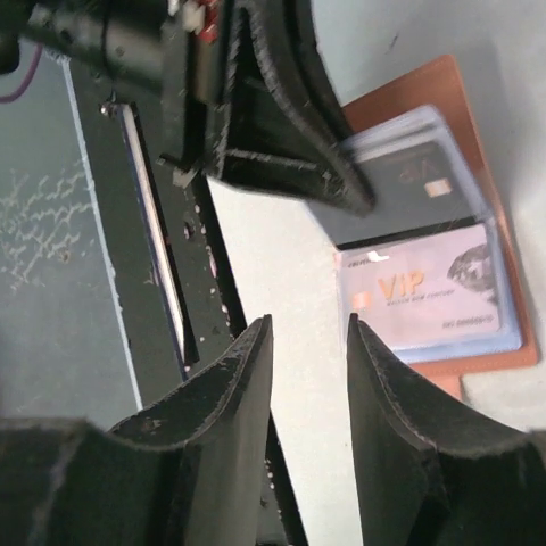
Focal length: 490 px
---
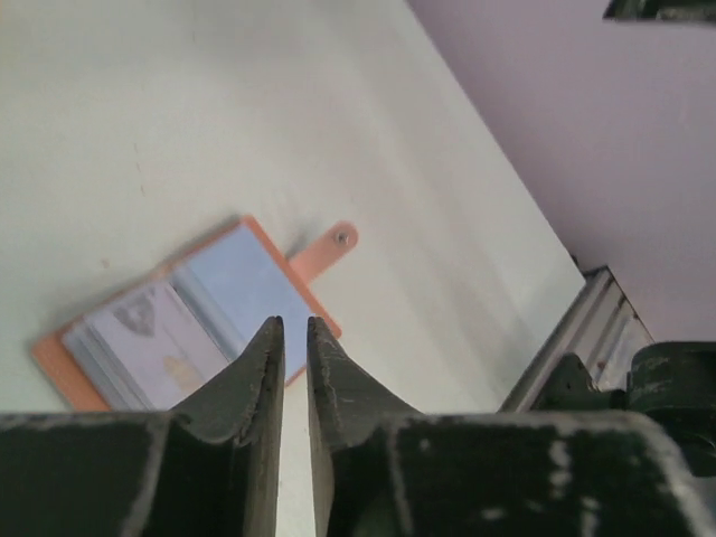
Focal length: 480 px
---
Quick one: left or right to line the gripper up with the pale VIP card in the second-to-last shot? Right
